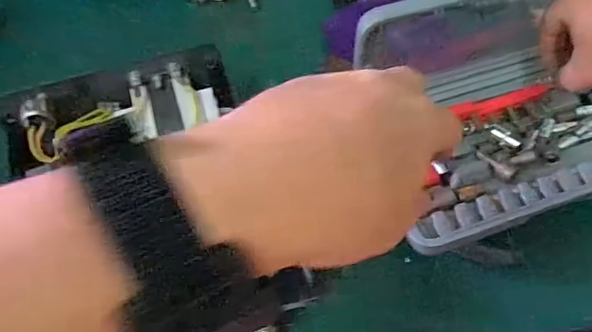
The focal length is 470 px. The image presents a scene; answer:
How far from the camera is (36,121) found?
0.376 metres

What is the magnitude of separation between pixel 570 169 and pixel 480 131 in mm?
78

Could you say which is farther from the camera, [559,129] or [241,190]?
[559,129]

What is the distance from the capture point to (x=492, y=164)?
35.8 centimetres

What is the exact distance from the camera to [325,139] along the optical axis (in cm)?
14.9

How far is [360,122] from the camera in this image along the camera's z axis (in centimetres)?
15.7

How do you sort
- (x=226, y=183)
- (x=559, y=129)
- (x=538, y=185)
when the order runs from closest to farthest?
1. (x=226, y=183)
2. (x=538, y=185)
3. (x=559, y=129)

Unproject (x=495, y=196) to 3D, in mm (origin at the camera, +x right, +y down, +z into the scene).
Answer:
(154, 24, 344)

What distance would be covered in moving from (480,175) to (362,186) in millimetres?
241

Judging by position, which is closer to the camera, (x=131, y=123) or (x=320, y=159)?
(x=320, y=159)

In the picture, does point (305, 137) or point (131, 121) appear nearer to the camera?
point (305, 137)

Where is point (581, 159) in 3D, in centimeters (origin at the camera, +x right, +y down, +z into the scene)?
(23.2, -0.5, 35.3)

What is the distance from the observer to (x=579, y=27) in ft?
0.872

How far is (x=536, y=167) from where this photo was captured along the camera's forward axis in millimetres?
353

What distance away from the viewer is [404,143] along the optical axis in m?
0.164

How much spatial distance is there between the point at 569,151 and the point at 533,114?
0.048 metres

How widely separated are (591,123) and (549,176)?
7.0 cm

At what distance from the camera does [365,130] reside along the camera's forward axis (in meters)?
0.156

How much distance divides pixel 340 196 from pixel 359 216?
0.038ft

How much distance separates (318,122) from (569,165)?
29.1 cm

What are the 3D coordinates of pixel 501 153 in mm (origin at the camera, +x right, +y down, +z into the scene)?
(172, -11, 372)

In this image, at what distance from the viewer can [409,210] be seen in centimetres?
16.9

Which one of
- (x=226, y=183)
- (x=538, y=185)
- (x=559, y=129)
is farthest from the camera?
(x=559, y=129)
